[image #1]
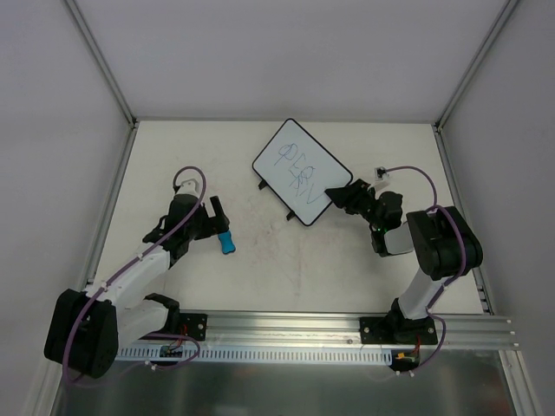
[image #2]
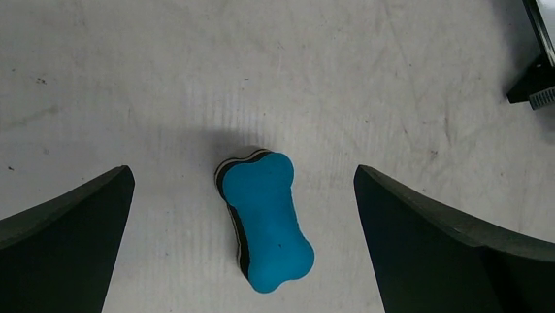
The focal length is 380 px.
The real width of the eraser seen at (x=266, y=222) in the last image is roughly 1.3 inches.
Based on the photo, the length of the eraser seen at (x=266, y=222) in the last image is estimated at 2.7 inches.
